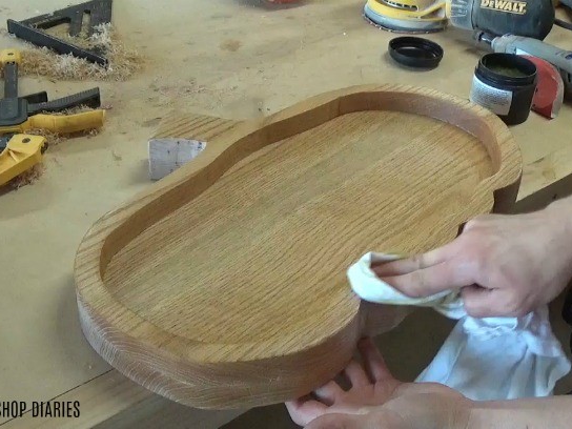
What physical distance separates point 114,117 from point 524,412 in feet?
2.05

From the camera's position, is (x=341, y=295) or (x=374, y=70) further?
(x=374, y=70)

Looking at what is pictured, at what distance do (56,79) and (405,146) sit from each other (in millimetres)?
505

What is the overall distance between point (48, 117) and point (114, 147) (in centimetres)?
9

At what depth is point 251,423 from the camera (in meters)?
1.12

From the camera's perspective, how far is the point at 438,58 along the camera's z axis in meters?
1.07

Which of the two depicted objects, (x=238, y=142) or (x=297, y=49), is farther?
(x=297, y=49)

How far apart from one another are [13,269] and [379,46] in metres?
0.71

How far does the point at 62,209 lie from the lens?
29.5 inches

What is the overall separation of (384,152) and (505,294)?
251 millimetres

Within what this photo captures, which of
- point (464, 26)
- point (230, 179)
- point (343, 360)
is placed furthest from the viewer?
point (464, 26)

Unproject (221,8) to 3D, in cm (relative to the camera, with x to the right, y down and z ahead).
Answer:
(-12, -37, 122)

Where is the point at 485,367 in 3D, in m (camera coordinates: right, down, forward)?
(0.19, 0.15, 0.67)

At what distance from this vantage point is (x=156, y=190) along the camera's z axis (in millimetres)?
682

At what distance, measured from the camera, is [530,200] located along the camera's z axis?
2.74 feet

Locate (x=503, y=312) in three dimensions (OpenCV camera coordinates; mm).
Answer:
(196, 89, 616)

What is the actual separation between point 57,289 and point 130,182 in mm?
183

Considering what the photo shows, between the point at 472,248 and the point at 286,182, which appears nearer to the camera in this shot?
the point at 472,248

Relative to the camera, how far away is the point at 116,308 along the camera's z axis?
22.1 inches

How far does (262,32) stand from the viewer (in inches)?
45.2

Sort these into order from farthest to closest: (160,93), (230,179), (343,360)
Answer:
(160,93) → (230,179) → (343,360)

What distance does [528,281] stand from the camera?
62cm

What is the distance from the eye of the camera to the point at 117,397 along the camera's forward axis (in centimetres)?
57
